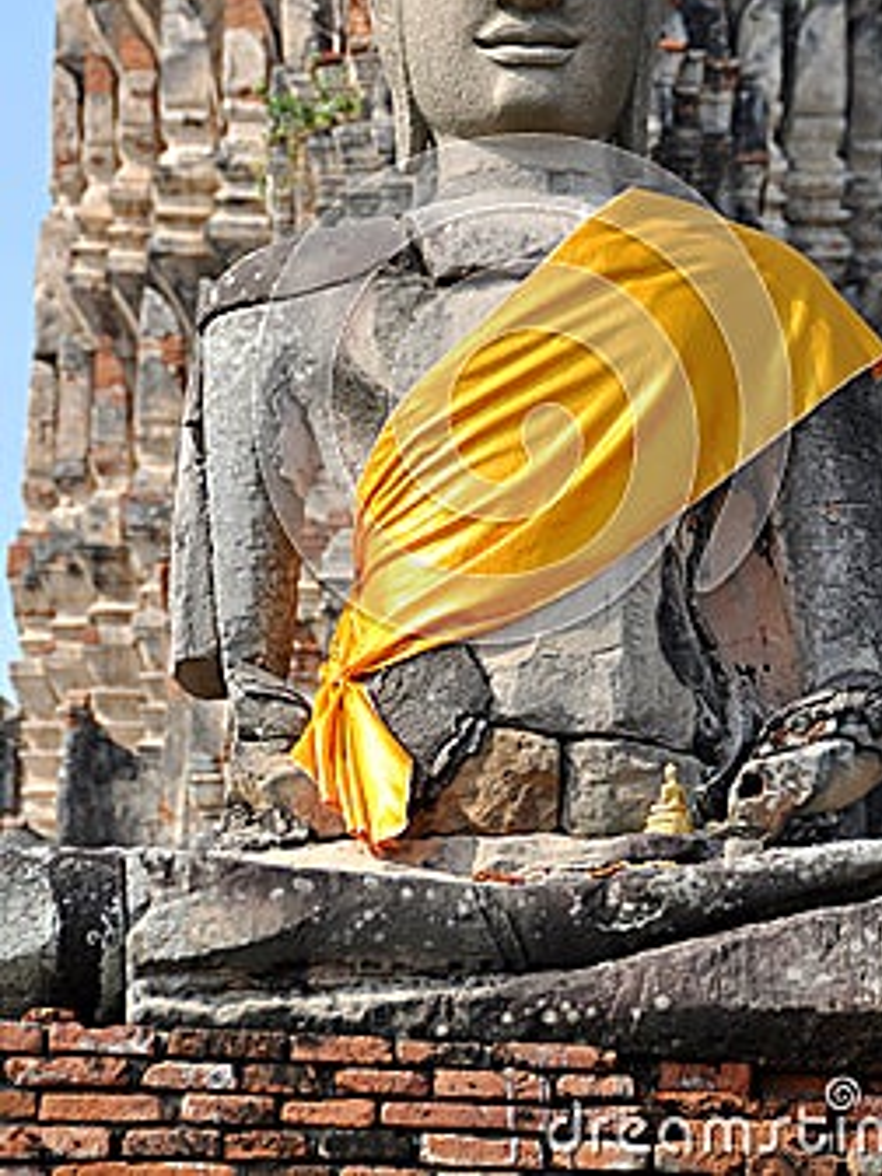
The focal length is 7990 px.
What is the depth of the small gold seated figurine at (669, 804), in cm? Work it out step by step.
Opposite edges: (669, 762), (669, 837)
True size: about 13.2 cm
Size in the image = 837 - 762 = 75 px
Distance from the camera = focal length * true size / size in the image = 7990 * 13.2 / 75 = 1406.2 cm
